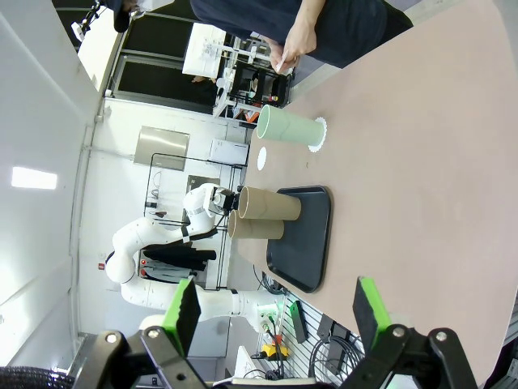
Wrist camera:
Edge to edge, the tan cup near (257, 203) spans 7.3 centimetres.
From one end to the other, the tan cup near (257, 203) is roughly 16.8 centimetres.
The black tray near (295, 257) is at a depth of 78.6 centimetres.
From where the picture was taken, the tan cup near (257, 203) is about 74.0 centimetres away.
